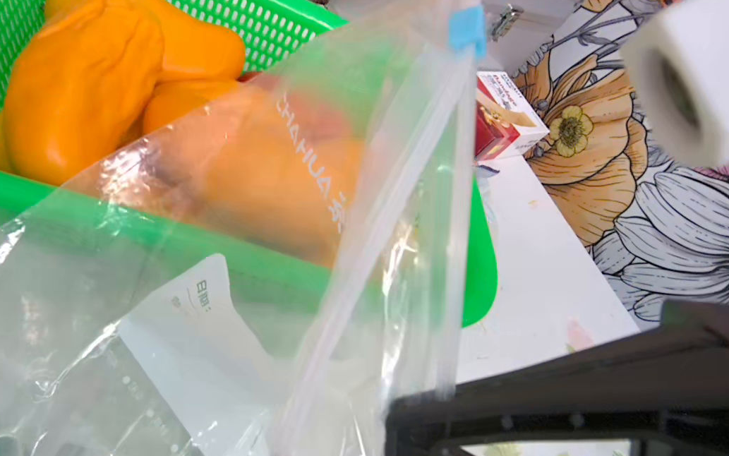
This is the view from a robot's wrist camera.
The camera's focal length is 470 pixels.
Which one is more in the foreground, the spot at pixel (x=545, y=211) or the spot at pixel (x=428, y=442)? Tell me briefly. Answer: Should be the spot at pixel (x=428, y=442).
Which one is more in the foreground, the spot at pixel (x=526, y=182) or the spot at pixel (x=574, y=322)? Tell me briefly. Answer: Should be the spot at pixel (x=574, y=322).
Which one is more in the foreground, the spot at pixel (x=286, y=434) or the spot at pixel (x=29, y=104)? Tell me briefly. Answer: Should be the spot at pixel (x=286, y=434).
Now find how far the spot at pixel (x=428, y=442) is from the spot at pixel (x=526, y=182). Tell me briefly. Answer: Somewhere around 57.9 cm.
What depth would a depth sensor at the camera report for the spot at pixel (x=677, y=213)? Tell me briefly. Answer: Roughly 66.6 cm.
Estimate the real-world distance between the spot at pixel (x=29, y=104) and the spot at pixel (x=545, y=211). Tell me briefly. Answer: My estimate is 59.2 cm.
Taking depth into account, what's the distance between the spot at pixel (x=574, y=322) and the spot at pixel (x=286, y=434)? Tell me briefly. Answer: The distance is about 52.4 cm.
